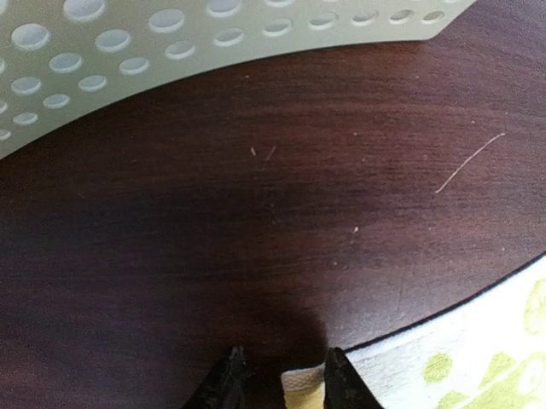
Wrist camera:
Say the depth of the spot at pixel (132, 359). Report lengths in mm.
Around 92 millimeters

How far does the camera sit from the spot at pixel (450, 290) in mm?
Around 102 millimeters

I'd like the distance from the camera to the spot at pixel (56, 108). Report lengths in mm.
Around 72 millimeters

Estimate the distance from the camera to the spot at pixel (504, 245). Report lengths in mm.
Around 105 millimeters

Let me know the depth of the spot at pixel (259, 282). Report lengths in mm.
Around 96 millimeters

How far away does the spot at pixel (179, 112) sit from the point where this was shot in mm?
Around 94 millimeters

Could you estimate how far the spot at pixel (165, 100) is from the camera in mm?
Around 94 millimeters

